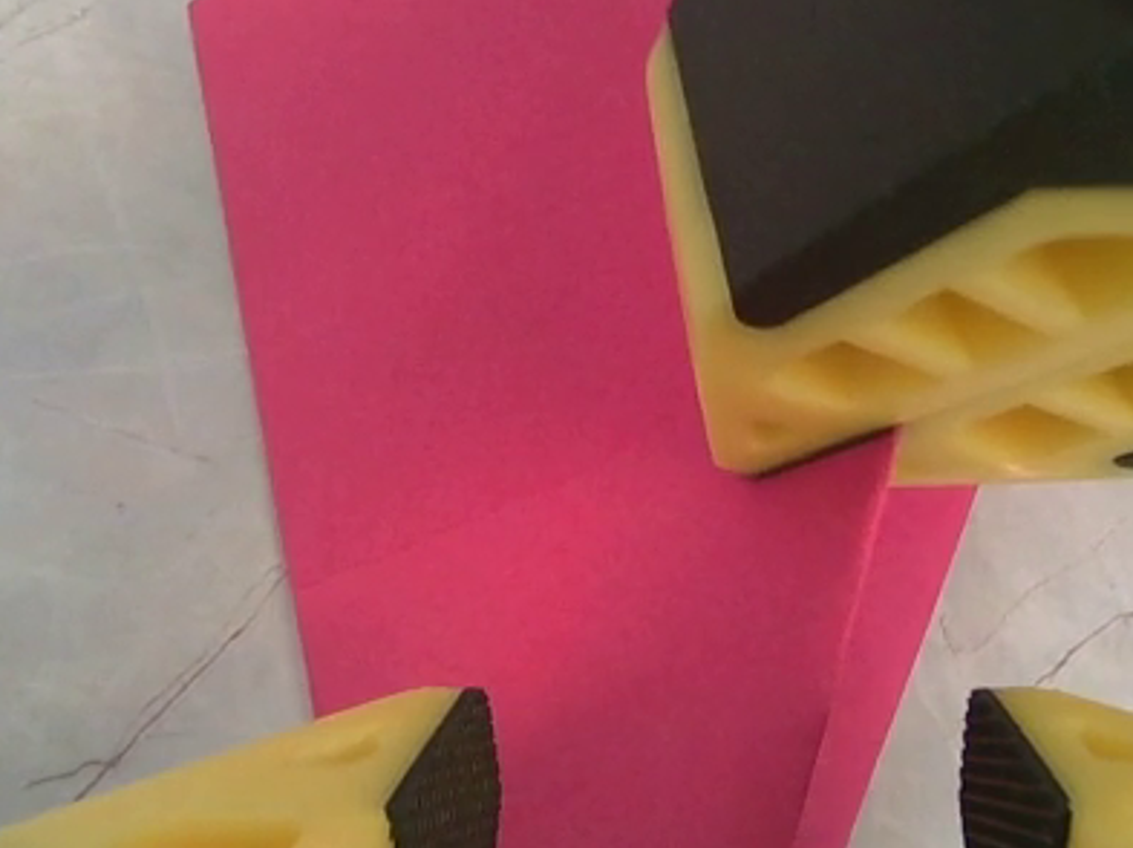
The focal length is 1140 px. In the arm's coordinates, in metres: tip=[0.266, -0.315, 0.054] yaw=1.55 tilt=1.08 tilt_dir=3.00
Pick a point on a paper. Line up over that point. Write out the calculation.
Paper: at (505, 347)
Going straight down, the gripper lands at: (660, 829)
Offset right in the image ≈ -0.022 m
Offset up in the image ≈ 0.058 m
Image right, in the arm's axes = (cos(yaw), sin(yaw)) = (cos(1.55), sin(1.55)) = (0.021, 1.000)
Image up, in the arm's axes = (-sin(yaw), cos(yaw)) = (-1.000, 0.021)
Move = offset right × image right + offset up × image up = -0.022 × (0.021, 1.000) + 0.058 × (-1.000, 0.021) = (-0.058, -0.021) m
Goal = tip + move = (0.266, -0.315) + (-0.058, -0.021) = (0.208, -0.336) m
Distance to move = √((-0.058)² + (-0.021)²) = 0.062 m
Lined up to begin with (within 0.02 m)? 0.062 ≥ 0.02, so no
